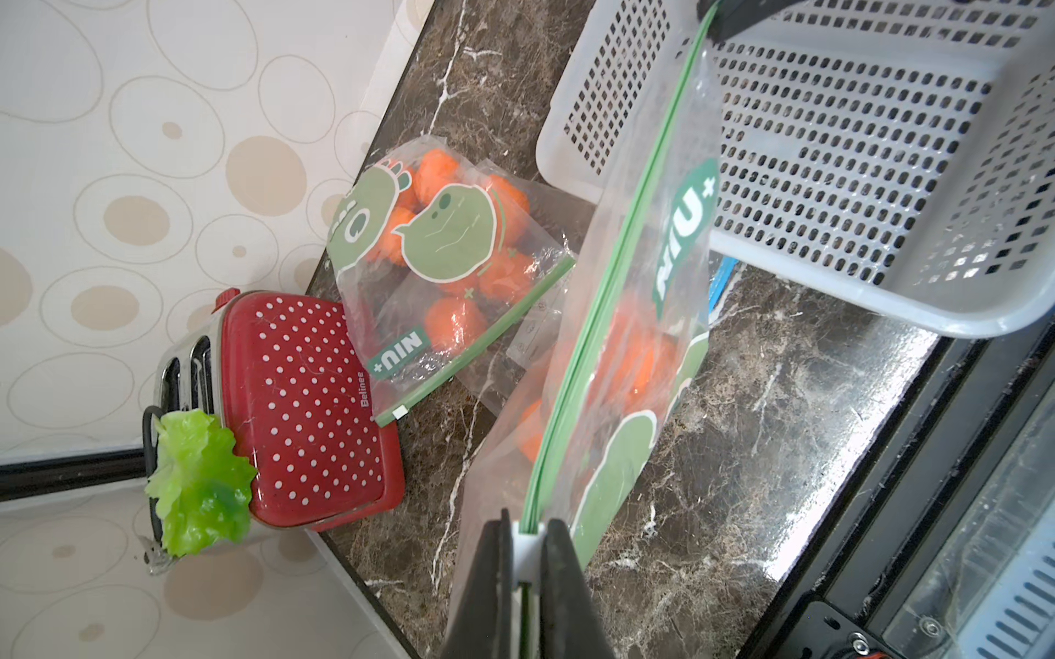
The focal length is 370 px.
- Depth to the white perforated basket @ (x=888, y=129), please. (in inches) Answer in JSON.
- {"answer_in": 12.4}
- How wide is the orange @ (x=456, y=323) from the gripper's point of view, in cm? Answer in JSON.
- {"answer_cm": 5.9}
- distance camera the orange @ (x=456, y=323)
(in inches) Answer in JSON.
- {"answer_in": 15.4}
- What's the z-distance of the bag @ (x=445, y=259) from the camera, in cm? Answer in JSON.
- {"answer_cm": 39.5}
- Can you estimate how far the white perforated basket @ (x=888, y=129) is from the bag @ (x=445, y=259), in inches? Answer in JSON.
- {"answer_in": 16.3}
